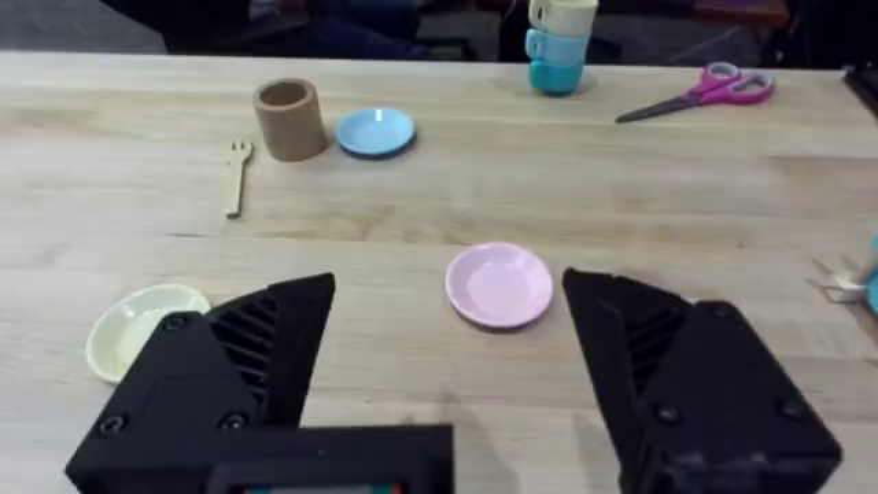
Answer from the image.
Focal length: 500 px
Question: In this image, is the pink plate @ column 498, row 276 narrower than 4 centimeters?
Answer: Nope

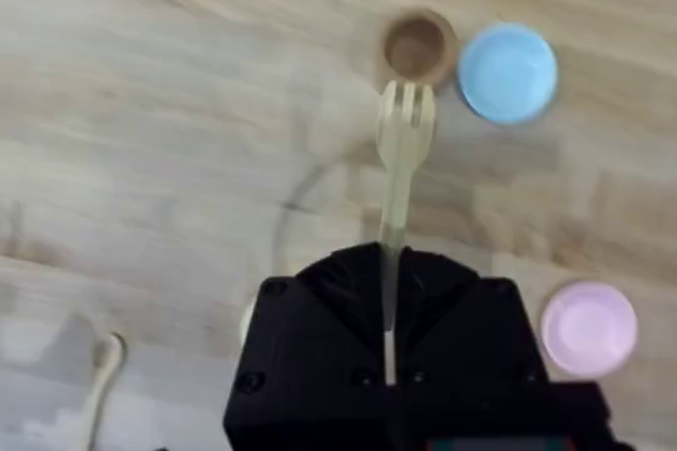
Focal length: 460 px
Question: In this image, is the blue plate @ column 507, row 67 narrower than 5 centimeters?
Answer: Nope

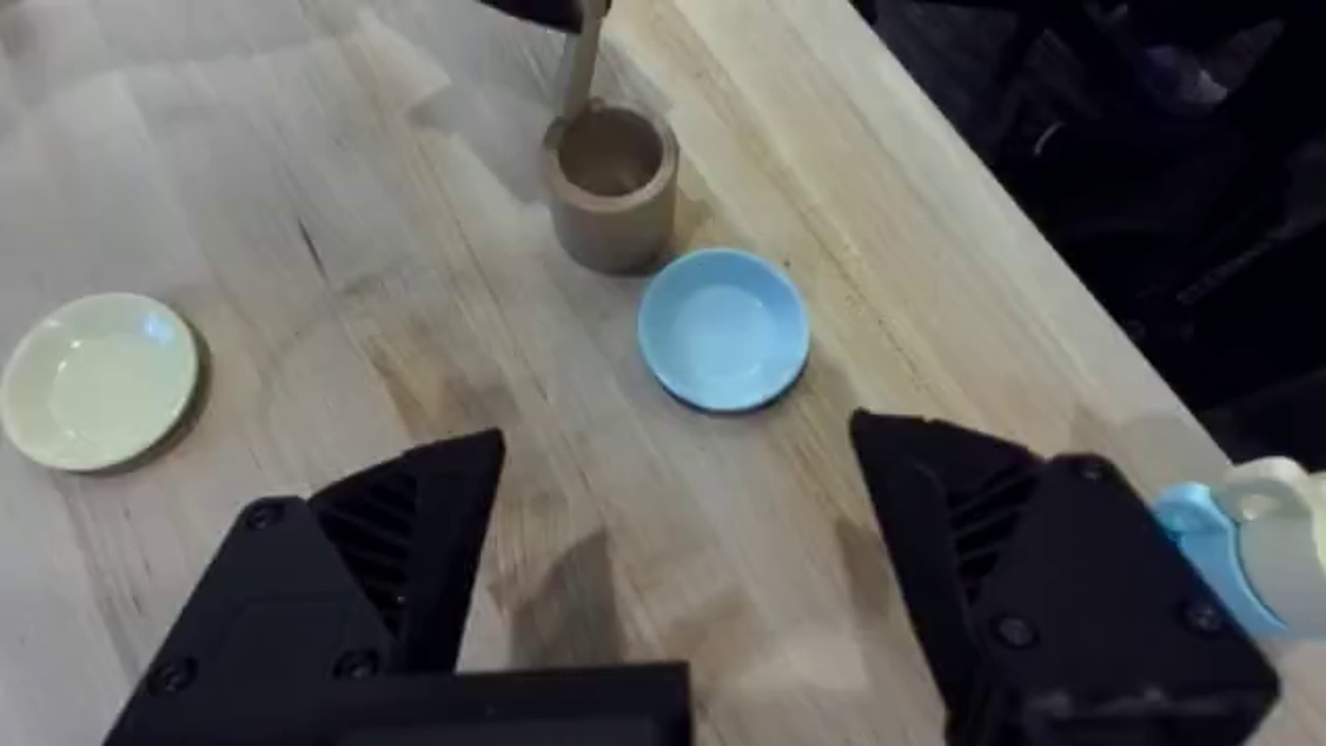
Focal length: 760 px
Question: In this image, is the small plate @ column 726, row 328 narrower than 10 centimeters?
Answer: Yep

